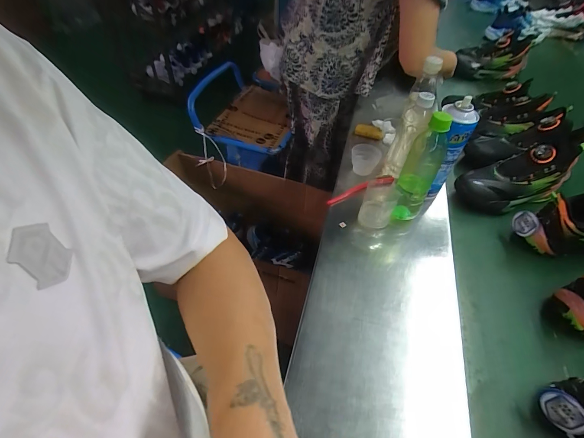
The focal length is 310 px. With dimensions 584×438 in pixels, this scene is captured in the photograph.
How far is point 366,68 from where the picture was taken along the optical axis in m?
0.909

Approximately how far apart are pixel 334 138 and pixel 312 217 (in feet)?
0.931

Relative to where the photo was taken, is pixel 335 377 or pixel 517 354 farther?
pixel 517 354

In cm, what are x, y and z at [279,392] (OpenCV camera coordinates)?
(-1.0, 13.4, 24.2)

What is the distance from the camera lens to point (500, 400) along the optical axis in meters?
0.441

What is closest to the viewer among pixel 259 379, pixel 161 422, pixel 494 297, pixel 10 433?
pixel 10 433

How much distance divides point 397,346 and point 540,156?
50.4 cm

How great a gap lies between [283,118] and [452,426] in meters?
1.036

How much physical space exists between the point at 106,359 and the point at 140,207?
11.9cm

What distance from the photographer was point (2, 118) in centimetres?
18.5

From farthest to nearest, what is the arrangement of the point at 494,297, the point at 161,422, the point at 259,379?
the point at 494,297 > the point at 161,422 > the point at 259,379

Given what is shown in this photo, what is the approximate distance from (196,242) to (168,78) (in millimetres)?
2259

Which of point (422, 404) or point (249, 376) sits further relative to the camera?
point (422, 404)

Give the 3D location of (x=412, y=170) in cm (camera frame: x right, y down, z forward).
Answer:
(22.2, -9.0, 57.8)

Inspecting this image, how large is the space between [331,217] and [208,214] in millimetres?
323

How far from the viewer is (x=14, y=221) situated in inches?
7.07

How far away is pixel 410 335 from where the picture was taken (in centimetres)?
46.2

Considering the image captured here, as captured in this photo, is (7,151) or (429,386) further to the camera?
(429,386)

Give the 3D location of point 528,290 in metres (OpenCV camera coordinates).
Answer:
(0.429, 0.129, 0.569)

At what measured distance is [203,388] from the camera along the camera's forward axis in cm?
46.6

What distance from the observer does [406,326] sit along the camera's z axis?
47.2cm

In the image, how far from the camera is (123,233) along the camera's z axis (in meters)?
0.267

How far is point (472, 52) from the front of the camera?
1093 mm
